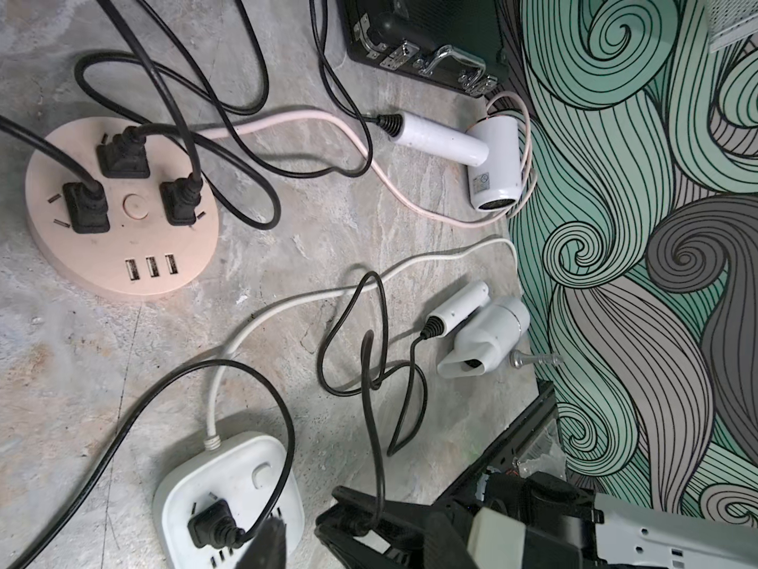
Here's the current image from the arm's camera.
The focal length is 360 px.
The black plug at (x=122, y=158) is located 23 cm from the end effector's fingertips.
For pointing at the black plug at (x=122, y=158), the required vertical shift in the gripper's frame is up.
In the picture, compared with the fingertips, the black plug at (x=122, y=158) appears higher.
